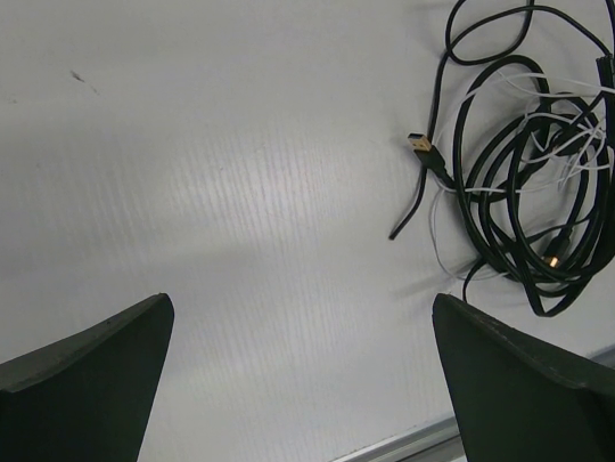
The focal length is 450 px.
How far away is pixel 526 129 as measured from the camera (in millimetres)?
320

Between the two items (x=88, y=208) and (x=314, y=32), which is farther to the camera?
(x=314, y=32)

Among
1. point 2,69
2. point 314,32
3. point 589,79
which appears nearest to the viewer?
point 2,69

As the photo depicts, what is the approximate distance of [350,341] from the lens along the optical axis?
0.302 metres

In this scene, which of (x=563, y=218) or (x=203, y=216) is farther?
(x=563, y=218)

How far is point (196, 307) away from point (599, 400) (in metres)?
0.229

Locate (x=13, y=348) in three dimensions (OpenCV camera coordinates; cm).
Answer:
(-15.7, 6.3, 23.3)

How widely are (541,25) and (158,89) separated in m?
0.282

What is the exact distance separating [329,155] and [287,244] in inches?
2.46

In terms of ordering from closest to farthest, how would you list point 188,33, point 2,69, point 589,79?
point 2,69, point 188,33, point 589,79

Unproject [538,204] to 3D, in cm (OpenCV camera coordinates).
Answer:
(18.1, -2.0, 35.1)

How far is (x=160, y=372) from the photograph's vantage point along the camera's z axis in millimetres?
138

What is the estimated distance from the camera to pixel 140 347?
0.396 feet

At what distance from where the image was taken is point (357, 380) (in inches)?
12.03

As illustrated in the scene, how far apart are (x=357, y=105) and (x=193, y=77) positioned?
103mm

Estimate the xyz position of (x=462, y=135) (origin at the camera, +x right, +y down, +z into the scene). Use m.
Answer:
(0.105, -0.064, 0.305)

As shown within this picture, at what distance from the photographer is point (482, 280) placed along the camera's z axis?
13.26 inches

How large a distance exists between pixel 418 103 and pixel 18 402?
0.290 meters

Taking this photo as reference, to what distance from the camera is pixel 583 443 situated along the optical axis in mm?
68

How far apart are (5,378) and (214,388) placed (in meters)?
0.205

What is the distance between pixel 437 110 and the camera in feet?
1.019

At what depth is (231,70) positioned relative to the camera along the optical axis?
263mm

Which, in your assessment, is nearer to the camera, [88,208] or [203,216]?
[88,208]
